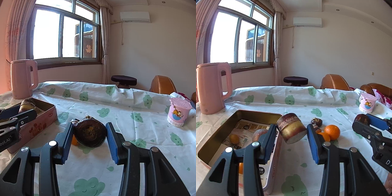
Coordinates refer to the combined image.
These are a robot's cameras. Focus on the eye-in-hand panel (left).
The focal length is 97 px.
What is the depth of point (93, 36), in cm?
203.2
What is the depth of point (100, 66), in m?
2.340
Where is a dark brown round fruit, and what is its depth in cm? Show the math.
Pixel: (90, 135)
Edges: (75, 124), (104, 141)
Size in pixels = √((104 - 75)² + (141 - 124)²) = 34 px
True size ≈ 4.1 cm
Distance from the camera = focal length · true size / size in pixels = 97 · 4.1 / 34 = 11.7 cm
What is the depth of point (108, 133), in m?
0.104
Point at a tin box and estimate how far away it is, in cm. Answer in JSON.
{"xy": [43, 117], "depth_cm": 24.6}
